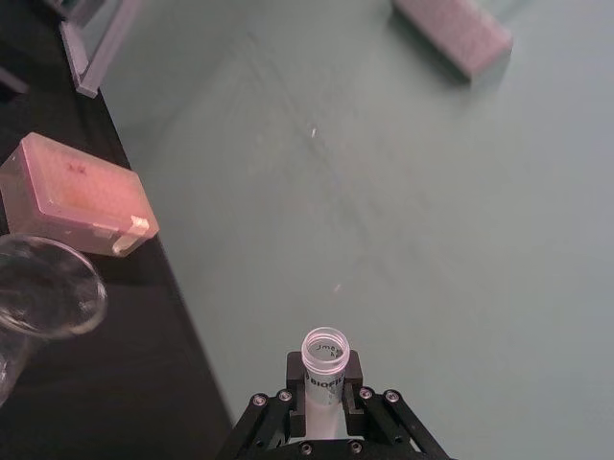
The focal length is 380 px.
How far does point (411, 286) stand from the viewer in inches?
26.91

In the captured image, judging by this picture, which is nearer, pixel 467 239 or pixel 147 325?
pixel 147 325

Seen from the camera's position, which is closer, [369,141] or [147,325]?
[147,325]

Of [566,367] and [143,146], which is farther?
[143,146]

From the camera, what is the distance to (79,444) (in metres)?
0.263

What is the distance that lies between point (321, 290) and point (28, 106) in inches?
21.53

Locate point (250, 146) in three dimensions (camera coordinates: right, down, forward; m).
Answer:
(-0.128, -0.198, 0.884)

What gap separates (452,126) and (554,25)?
23.5 centimetres

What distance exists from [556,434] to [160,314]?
588 mm

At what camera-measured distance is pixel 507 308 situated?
1.999 feet

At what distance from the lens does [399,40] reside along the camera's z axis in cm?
77.1

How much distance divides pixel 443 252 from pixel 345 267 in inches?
7.27

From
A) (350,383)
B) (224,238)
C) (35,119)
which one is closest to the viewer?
(350,383)

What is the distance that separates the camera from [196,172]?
3.096 ft

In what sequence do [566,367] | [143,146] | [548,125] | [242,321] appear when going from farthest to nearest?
[143,146] → [242,321] → [548,125] → [566,367]

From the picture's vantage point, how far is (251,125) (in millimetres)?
892

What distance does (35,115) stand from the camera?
0.431m

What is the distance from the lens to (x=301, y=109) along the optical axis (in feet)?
2.760

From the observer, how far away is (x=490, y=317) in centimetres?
61.8

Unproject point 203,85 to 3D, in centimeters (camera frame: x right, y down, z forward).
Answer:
(-26.4, -37.7, 97.7)

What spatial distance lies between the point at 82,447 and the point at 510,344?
59.0cm

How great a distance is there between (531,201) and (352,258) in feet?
1.062

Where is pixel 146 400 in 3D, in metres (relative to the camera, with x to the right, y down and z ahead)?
(-0.139, 0.148, 0.326)
